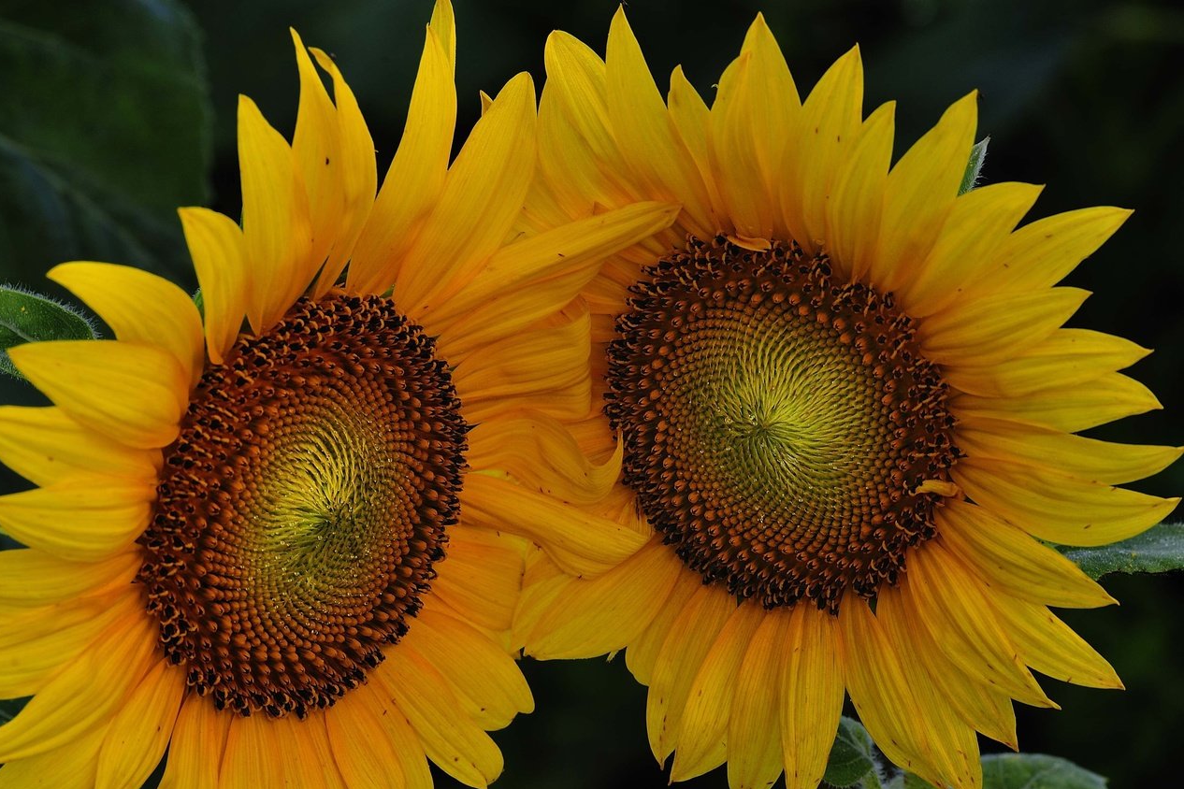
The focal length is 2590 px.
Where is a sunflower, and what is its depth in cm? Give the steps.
Location: (828, 424)
Opposite edges: (749, 32), (926, 778)
Apparent size = √((926 - 749)² + (778 - 32)²) = 767 px
Actual size ≈ 16.9 cm
Depth = focal length × actual size / apparent size = 2590 × 16.9 / 767 = 57.1 cm
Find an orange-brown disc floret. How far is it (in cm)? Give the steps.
Location: (304, 504)
Opposite edges: (225, 704), (382, 300)
Apparent size = √((382 - 225)² + (704 - 300)²) = 433 px
Actual size ≈ 9.3 cm
Depth = focal length × actual size / apparent size = 2590 × 9.3 / 433 = 55.6 cm
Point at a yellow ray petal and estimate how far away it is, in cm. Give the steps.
Location: (411, 173)
Opposite edges: (371, 291), (450, 36)
Apparent size = √((450 - 371)² + (291 - 36)²) = 267 px
Actual size ≈ 5.6 cm
Depth = focal length × actual size / apparent size = 2590 × 5.6 / 267 = 54.3 cm
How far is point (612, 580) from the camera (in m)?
0.593
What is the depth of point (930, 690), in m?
0.572
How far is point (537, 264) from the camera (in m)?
0.561
